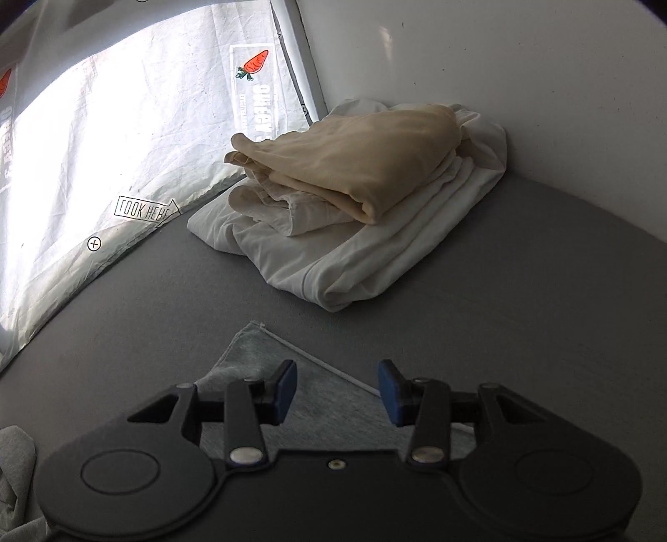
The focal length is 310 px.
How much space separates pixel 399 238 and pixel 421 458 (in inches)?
9.07

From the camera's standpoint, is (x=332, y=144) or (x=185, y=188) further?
(x=185, y=188)

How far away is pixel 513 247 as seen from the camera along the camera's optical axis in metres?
0.26

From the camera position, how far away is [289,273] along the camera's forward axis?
0.890 feet

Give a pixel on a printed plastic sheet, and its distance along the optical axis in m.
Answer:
(104, 146), 0.376 m

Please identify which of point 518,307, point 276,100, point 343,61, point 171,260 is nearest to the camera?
point 518,307

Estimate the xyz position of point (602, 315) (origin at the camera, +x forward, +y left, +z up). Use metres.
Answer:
(0.181, -0.207, -0.021)

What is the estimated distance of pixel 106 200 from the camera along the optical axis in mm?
432

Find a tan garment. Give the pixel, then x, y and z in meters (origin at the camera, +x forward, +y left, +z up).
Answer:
(355,166), at (0.262, -0.013, 0.109)

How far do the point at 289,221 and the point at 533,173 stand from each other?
0.31m

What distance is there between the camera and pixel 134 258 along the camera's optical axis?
17.47 inches

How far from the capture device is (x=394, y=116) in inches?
11.82

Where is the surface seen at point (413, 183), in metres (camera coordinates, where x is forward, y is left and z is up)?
(0.276, -0.068, 0.099)

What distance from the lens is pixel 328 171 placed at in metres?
0.26

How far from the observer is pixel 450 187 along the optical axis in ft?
1.03

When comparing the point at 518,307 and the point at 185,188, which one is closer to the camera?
the point at 518,307

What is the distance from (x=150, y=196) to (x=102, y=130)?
16.6 centimetres

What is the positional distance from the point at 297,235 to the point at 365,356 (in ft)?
0.46

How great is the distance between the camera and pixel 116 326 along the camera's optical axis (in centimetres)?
32.2
